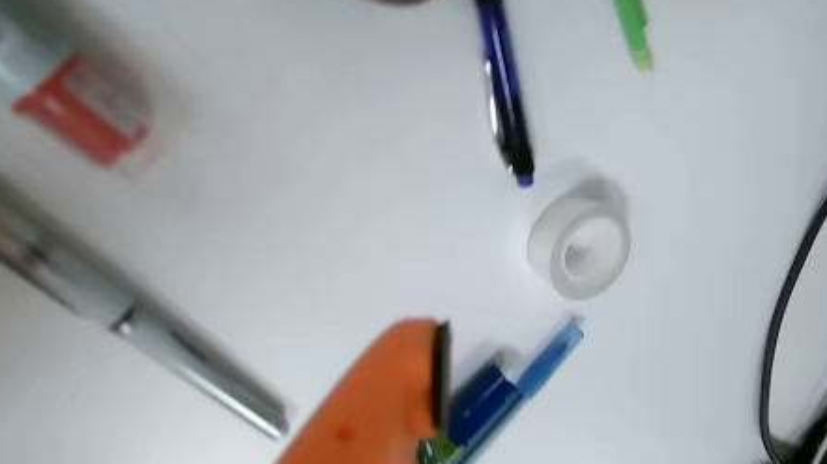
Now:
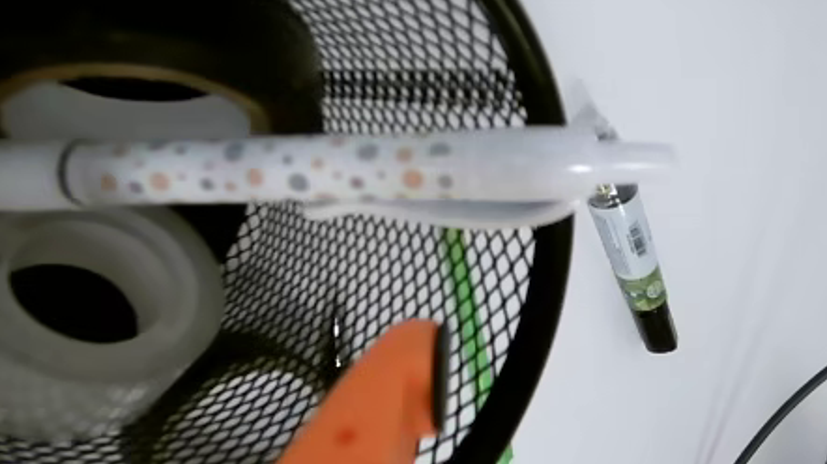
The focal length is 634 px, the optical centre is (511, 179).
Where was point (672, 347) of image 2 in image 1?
out of view
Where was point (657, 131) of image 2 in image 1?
out of view
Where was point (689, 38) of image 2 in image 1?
out of view
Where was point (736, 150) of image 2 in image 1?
out of view
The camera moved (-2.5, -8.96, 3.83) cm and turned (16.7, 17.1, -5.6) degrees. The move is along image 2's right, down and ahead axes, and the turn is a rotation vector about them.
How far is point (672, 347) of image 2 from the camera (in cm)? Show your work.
Match in image 1: out of view, so can't triangulate
Depth: about 31.3 cm
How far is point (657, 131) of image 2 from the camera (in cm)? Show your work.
Match in image 1: out of view, so can't triangulate
Depth: about 31.1 cm
